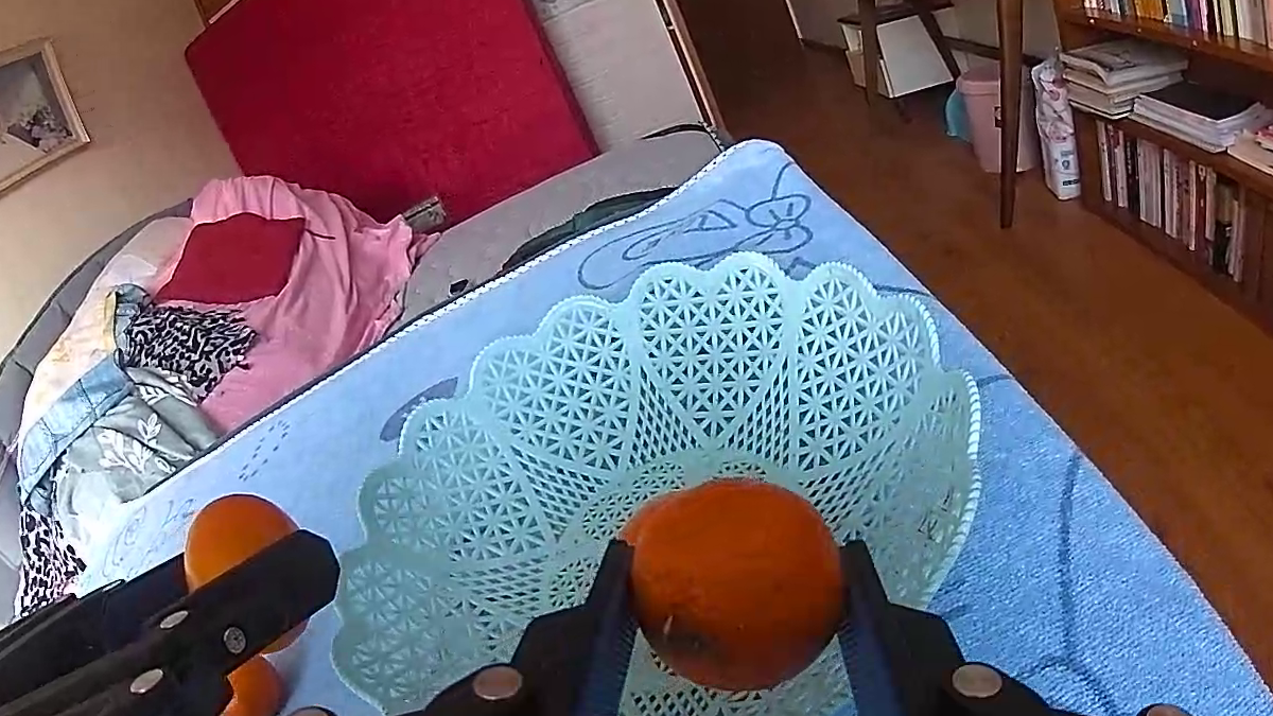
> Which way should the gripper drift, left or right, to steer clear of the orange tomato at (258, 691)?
right
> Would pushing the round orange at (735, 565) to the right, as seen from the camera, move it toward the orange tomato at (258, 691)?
no
